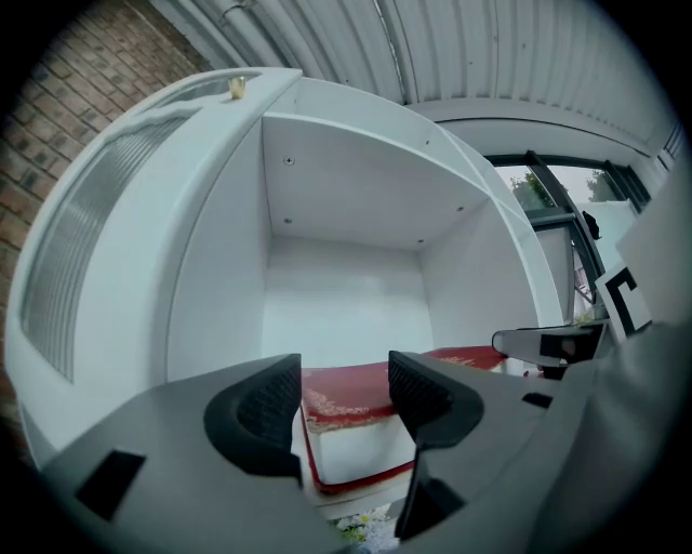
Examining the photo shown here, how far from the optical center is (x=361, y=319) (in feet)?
1.153

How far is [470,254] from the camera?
0.298 metres

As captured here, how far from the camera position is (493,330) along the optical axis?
0.234m

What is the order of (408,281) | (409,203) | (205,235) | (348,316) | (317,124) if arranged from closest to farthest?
(205,235)
(317,124)
(409,203)
(348,316)
(408,281)

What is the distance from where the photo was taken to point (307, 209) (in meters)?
0.287

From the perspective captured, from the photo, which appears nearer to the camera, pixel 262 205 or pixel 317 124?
pixel 317 124

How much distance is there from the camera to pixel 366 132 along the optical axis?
0.173m

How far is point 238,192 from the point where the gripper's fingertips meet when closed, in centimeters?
17.0

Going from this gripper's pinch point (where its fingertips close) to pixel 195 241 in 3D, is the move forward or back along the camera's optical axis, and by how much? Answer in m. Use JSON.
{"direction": "back", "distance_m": 0.034}

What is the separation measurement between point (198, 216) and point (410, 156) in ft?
0.842

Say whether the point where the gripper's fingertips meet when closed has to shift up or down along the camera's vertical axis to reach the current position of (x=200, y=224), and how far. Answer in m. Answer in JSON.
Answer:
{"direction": "up", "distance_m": 0.083}

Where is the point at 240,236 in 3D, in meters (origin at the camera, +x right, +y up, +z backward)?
(-0.111, 0.039, -0.155)

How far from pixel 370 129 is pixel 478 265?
47.5cm

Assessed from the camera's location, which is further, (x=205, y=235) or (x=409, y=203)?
(x=409, y=203)

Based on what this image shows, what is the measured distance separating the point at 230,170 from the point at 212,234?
5.6 centimetres

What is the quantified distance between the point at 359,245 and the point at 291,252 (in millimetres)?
169

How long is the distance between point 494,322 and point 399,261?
0.879 feet

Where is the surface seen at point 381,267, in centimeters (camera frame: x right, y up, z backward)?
(9.2, 1.3, -40.9)

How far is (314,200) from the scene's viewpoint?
0.269 m

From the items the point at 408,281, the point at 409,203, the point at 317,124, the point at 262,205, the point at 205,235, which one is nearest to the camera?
the point at 205,235

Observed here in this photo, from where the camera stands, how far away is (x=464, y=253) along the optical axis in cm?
31.3

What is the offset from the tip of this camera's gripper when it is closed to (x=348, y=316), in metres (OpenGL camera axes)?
(0.000, -0.041, -0.237)

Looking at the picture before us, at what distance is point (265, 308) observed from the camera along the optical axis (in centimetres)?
30.5

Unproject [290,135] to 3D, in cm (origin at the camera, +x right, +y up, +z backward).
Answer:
(-6.7, 17.0, -16.1)

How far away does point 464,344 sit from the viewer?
29.3cm

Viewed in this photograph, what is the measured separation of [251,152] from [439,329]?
1.604ft

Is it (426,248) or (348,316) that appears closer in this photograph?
(348,316)
